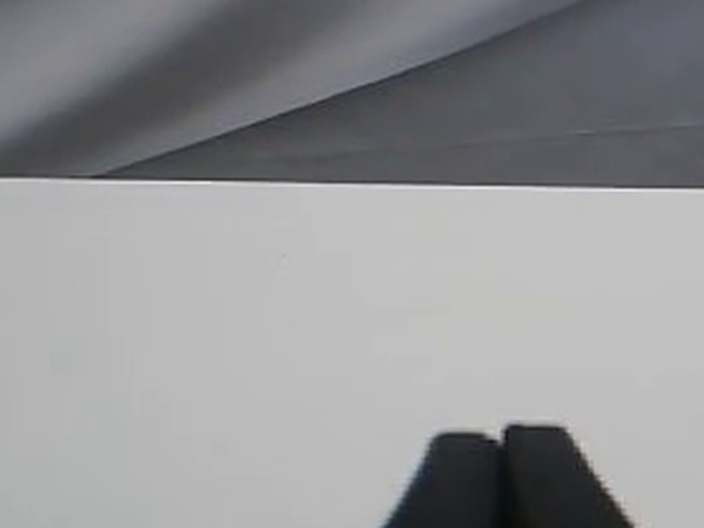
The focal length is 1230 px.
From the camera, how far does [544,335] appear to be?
0.55 m

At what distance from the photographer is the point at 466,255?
0.62m

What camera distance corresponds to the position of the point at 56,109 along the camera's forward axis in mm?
1173

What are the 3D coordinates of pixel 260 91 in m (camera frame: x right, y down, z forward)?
(-0.087, -0.165, 1.199)

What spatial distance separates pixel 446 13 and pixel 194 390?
743 mm

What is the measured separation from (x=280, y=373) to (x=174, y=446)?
61mm

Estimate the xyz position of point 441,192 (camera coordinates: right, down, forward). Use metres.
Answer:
(0.050, -0.040, 0.692)

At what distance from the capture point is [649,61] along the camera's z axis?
1217 mm

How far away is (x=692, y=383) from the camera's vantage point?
1.664 feet

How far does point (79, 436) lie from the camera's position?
493 mm

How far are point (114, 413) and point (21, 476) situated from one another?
0.05m

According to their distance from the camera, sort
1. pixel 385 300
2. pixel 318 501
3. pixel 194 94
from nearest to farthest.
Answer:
pixel 318 501
pixel 385 300
pixel 194 94

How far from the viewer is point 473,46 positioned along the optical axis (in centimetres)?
120.0

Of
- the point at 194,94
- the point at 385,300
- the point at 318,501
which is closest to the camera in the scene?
the point at 318,501

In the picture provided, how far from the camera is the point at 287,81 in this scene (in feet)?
3.93

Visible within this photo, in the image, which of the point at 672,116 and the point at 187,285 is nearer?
the point at 187,285

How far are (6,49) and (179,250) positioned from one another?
0.58 metres

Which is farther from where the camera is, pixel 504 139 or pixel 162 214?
pixel 504 139

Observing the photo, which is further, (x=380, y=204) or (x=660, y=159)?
(x=660, y=159)

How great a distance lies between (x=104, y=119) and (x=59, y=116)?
39 mm

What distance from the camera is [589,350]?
532 mm

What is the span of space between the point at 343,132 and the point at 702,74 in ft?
1.21

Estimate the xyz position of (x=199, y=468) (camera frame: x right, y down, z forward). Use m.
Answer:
(-0.056, 0.076, 0.471)
